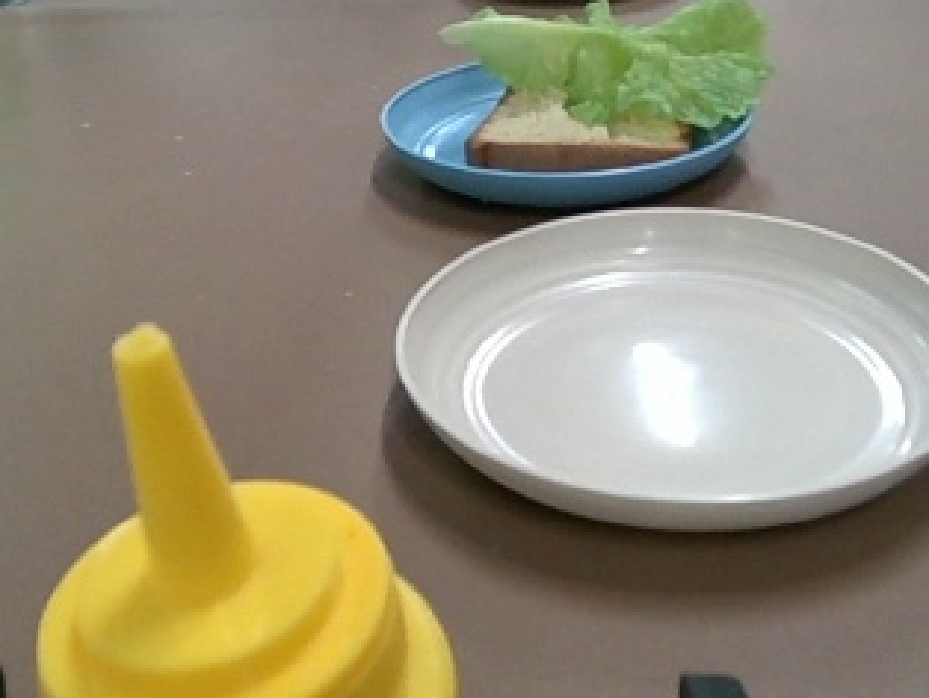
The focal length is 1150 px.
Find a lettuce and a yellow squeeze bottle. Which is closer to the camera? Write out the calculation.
Lettuce: pixel (693, 69), depth ≈ 59.1 cm
Yellow squeeze bottle: pixel (247, 675), depth ≈ 10.5 cm
Depths: 10.5 < 59.1
Closer to the camera: yellow squeeze bottle
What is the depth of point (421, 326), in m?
0.426
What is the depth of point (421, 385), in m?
0.393
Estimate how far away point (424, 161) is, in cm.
56.3
